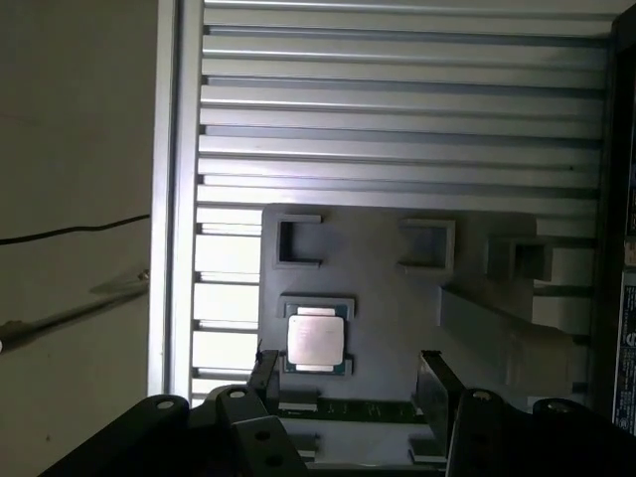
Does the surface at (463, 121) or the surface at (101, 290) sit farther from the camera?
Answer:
surface at (101, 290)
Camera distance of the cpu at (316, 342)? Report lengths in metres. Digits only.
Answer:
0.298
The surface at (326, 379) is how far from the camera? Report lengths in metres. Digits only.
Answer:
0.313
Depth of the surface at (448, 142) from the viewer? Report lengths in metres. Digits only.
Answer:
0.312
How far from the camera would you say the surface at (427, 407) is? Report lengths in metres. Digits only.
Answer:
0.136
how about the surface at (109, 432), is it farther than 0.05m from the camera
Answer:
yes
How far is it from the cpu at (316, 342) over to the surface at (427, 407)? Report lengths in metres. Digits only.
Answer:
0.167
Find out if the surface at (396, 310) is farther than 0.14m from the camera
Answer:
yes
